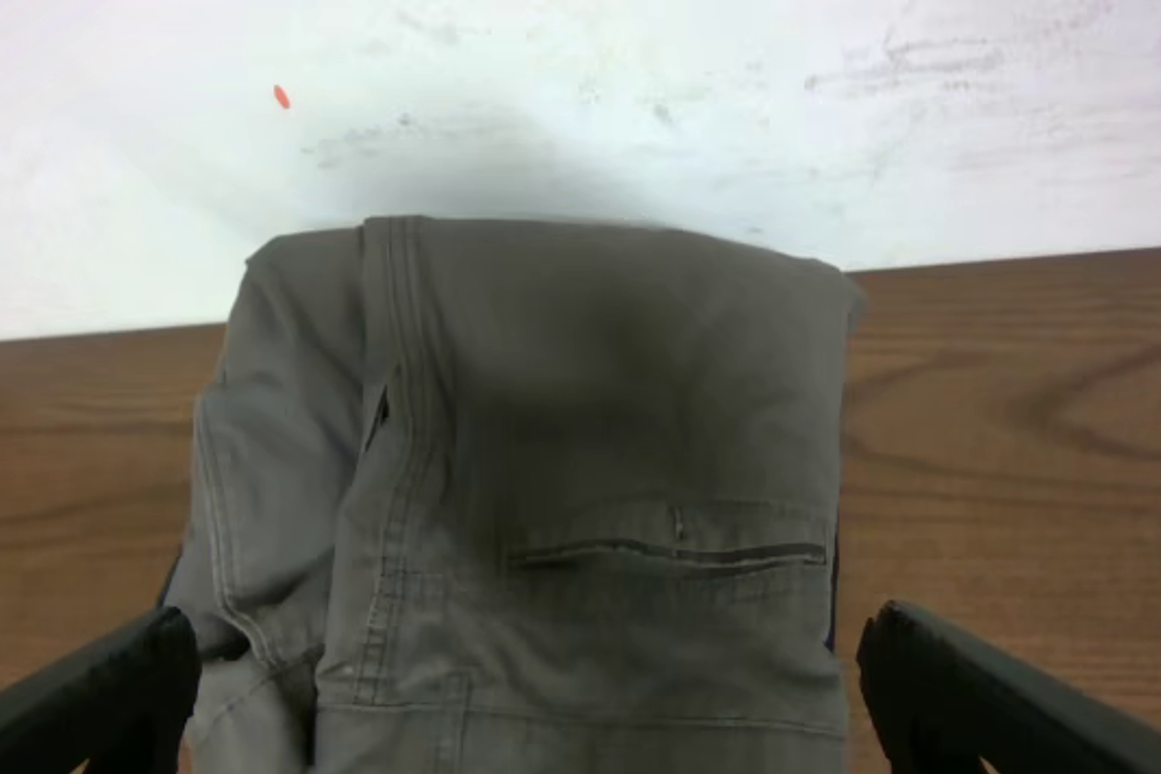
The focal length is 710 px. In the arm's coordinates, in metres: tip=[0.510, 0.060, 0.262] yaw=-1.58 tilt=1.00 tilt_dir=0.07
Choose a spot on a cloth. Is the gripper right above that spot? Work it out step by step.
Cloth: at (505, 585)
Where the gripper would land: (589, 748)
Gap right in the picture ≈ -0.032 m
Gap up in the picture ≈ 0.059 m
Picture right, in the arm's axes = (cos(yaw), sin(yaw)) = (cos(-1.58), sin(-1.58)) = (-0.009, -1.000)
Picture up, in the arm's axes = (-sin(yaw), cos(yaw)) = (1.000, -0.009)
Move = gap right · picture right + gap up · picture up = -0.032 · (-0.009, -1.000) + 0.059 · (1.000, -0.009) = (0.059, 0.031) m
Goal = tip + move = (0.510, 0.060) + (0.059, 0.031) = (0.569, 0.091) m
Length of the move = √(0.059² + 0.031²) = 0.067 m
Lined up (within 0.02 m)? 0.067 ≥ 0.02, so no
